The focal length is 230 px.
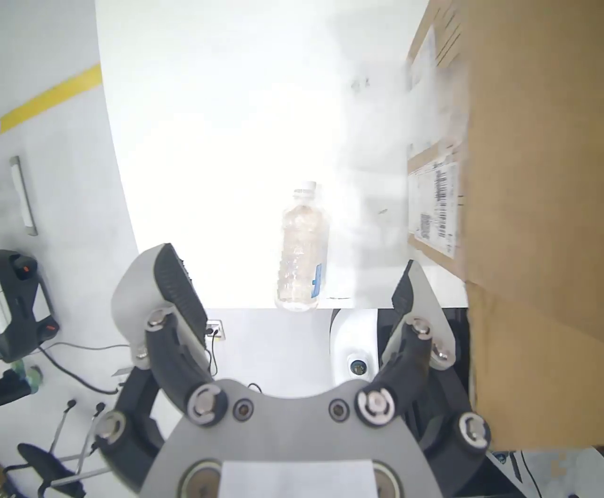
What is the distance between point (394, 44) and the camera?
26.5cm

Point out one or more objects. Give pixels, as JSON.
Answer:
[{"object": "clear plastic water bottle", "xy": [303, 245]}]

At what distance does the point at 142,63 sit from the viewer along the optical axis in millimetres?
335

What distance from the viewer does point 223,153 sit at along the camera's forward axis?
13.44 inches

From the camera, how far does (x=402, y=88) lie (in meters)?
0.275

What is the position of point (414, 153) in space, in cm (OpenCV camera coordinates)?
(14.1, -11.5, 25.8)

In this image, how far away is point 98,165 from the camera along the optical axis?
1.088 metres

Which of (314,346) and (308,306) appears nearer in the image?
(308,306)

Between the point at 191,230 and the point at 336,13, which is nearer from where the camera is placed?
the point at 336,13

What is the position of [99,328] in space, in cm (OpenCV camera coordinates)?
(-118.0, 47.1, 130.8)

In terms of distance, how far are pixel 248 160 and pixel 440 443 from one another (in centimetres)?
35.3

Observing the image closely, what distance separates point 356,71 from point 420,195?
7.39 inches

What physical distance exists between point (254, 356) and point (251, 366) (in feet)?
0.221

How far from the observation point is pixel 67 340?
139.1 cm

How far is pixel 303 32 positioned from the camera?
283 mm

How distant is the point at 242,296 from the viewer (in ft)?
1.283

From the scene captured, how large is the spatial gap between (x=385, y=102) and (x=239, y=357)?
1239 mm

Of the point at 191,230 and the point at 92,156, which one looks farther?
the point at 92,156
